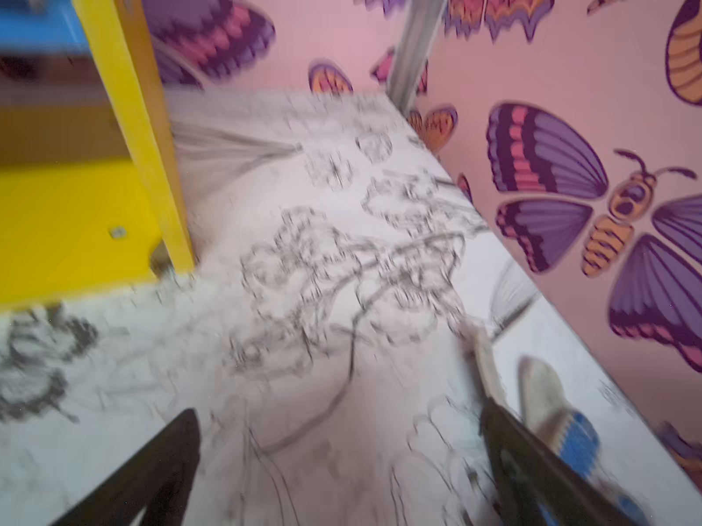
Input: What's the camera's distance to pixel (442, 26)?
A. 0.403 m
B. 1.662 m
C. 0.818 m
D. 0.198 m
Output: A. 0.403 m
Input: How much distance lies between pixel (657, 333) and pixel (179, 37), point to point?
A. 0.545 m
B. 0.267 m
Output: A. 0.545 m
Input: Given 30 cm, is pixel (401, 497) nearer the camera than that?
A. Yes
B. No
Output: A. Yes
